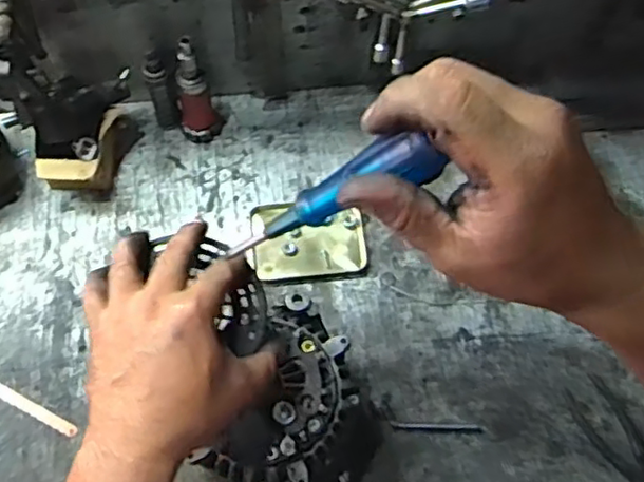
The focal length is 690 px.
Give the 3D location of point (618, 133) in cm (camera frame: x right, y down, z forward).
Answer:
(35.9, -13.0, 89.1)

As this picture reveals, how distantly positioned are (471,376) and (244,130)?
0.40 metres

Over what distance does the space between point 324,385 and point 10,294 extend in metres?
0.42

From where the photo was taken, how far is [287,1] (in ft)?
2.51

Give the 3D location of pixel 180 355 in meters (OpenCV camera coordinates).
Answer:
(-0.088, 0.071, 0.421)

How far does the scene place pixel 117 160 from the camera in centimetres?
84.7

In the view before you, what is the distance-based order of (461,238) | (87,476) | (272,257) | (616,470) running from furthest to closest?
1. (272,257)
2. (616,470)
3. (87,476)
4. (461,238)

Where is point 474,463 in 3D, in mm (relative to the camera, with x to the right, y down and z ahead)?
(152, 224, 704)

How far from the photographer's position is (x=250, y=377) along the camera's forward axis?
0.46 metres

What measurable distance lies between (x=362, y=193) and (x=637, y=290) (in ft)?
0.44

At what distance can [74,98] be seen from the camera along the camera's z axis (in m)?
0.74

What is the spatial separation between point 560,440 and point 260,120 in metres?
0.51

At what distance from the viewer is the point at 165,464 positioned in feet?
1.34

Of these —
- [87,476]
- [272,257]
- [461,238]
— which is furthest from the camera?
[272,257]

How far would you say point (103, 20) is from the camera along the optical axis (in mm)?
746

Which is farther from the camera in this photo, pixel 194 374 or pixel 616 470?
pixel 616 470

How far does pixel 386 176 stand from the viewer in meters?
0.32

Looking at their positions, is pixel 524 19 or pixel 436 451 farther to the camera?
pixel 524 19

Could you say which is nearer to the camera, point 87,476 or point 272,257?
point 87,476

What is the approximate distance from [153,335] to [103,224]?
42.9cm

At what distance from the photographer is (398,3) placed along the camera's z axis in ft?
2.20

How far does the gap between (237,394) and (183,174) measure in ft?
1.49

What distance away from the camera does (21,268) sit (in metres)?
0.79
